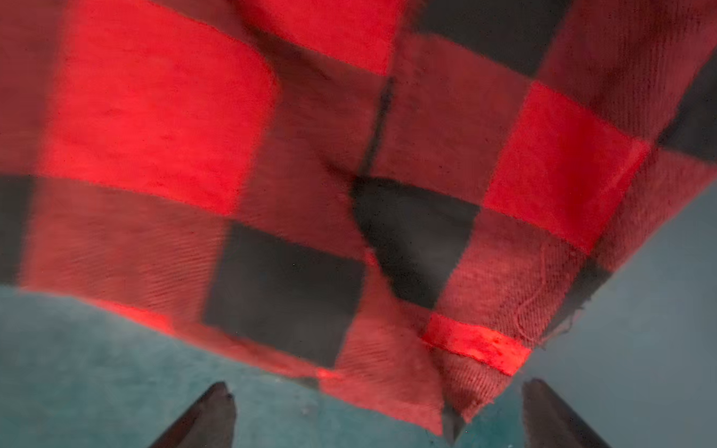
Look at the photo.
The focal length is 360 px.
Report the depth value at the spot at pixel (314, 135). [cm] 10.4
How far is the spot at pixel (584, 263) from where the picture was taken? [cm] 11.6
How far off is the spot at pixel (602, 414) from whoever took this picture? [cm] 17.9
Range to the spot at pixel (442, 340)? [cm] 12.9
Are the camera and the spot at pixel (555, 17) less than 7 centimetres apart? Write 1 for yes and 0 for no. 0
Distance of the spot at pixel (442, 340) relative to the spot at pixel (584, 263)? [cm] 5.3
